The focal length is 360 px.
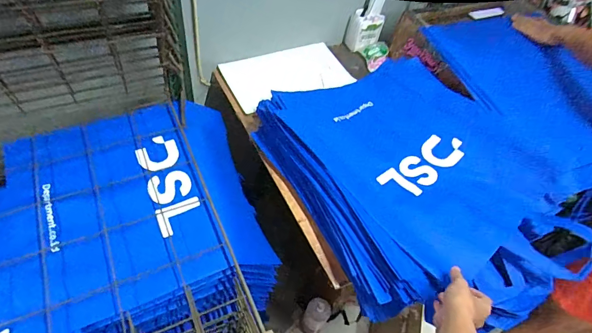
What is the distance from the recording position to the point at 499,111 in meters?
0.934

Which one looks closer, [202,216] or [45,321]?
[45,321]

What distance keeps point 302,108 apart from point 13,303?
68.5 centimetres

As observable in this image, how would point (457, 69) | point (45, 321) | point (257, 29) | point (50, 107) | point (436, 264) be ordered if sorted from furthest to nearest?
point (257, 29)
point (457, 69)
point (50, 107)
point (436, 264)
point (45, 321)

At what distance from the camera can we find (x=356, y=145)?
87.2cm

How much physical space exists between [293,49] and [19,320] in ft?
3.368

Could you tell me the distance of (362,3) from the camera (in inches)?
46.20

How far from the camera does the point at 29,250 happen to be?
616 millimetres

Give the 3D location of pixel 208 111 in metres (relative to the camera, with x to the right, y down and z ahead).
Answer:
(-0.238, -0.149, 0.977)

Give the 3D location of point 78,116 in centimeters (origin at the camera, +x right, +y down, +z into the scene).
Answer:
(-48.7, -11.2, 79.3)

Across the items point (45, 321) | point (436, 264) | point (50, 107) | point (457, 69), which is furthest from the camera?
point (457, 69)

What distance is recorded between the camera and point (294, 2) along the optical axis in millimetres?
1227

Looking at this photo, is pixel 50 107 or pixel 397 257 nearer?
pixel 397 257

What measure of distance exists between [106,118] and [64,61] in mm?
151

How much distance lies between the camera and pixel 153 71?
807mm

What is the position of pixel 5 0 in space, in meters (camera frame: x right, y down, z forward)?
(-0.489, -0.279, 0.594)

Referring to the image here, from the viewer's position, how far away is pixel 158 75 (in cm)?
81.9

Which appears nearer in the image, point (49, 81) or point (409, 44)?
point (49, 81)

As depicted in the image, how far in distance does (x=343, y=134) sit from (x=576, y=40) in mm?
687

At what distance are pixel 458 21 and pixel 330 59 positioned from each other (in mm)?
403

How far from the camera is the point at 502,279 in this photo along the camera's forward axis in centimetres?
69.7

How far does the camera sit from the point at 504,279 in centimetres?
70.0

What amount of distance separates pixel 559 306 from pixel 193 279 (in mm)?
1025
